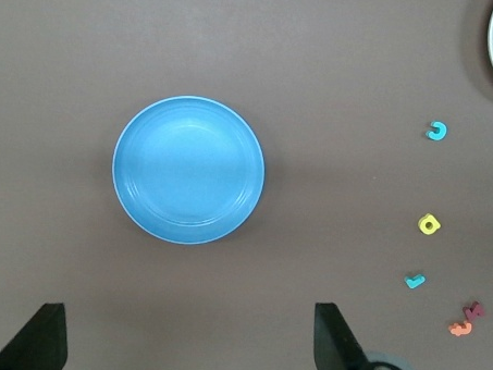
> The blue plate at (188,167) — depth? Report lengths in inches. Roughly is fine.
22 inches.
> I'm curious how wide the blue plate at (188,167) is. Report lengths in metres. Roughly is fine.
0.20 metres.
